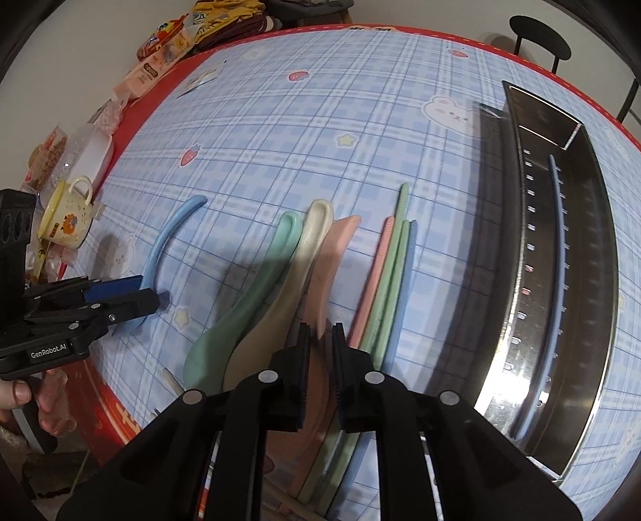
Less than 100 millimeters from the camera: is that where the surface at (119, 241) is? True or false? false
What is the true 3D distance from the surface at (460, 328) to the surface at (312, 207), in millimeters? around 120 millimeters
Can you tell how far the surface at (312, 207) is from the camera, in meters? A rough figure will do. around 0.16 meters
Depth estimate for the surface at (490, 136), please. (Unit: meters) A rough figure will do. around 0.15 meters
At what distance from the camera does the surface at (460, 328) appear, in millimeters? around 121 millimeters
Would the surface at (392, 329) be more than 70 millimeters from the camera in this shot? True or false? true
